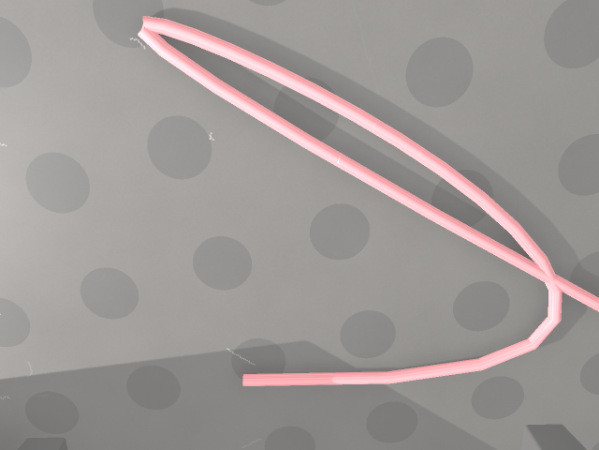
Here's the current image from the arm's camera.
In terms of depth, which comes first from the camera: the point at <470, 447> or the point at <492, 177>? point at <492, 177>
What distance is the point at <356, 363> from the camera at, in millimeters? 213
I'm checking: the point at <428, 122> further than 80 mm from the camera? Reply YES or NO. YES
